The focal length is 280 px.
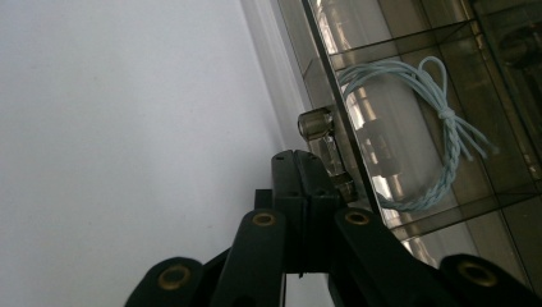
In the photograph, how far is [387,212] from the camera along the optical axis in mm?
117

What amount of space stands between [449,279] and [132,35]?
134mm

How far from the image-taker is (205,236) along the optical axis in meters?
0.109

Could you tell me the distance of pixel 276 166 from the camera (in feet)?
0.286

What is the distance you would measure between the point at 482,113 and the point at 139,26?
15.6 cm

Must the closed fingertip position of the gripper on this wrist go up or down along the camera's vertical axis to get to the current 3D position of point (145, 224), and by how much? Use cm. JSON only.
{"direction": "down", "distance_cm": 1.9}

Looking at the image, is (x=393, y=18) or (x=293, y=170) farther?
(x=393, y=18)

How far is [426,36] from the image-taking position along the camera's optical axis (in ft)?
0.414

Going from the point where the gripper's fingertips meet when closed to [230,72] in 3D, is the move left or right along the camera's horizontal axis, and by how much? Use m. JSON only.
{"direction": "left", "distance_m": 0.026}

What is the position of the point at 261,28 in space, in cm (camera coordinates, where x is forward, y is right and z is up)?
(12.3, -0.4, 5.6)

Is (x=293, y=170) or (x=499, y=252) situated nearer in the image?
(x=293, y=170)

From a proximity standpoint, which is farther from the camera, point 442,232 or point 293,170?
point 442,232

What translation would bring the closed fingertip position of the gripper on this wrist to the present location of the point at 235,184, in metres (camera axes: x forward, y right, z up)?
(0.000, -0.023, -0.004)

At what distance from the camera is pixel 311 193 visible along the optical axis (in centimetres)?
7.1

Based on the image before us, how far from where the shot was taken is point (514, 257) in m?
0.120

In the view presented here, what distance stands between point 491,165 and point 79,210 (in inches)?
6.86

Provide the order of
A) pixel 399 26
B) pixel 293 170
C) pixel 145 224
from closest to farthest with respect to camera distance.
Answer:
pixel 293 170, pixel 145 224, pixel 399 26

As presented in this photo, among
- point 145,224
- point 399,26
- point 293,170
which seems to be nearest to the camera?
point 293,170

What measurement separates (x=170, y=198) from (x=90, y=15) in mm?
84

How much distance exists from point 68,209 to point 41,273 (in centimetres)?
2.4

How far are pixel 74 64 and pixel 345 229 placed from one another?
0.397ft

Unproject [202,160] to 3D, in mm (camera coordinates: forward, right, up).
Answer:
(112, -27, -3)

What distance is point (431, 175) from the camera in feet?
0.405

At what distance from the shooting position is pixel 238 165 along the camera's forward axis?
114 millimetres

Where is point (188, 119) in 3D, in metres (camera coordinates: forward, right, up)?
(0.114, -0.033, 0.014)

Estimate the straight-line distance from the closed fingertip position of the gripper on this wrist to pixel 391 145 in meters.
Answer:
0.048

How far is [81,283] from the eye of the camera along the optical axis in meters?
0.102
